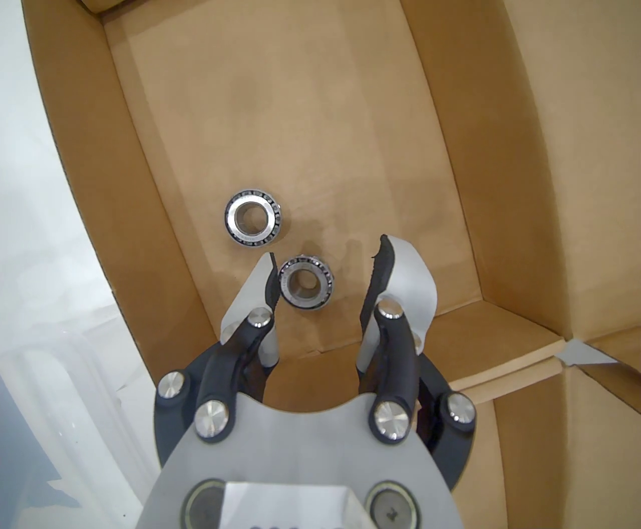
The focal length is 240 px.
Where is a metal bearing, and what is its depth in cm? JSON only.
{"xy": [303, 296], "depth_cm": 16.4}
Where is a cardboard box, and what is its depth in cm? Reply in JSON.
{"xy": [479, 133], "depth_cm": 12.5}
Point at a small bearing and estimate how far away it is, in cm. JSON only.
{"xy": [248, 230], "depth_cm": 16.3}
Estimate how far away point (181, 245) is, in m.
0.170
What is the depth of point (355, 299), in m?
0.172
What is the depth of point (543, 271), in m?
0.114
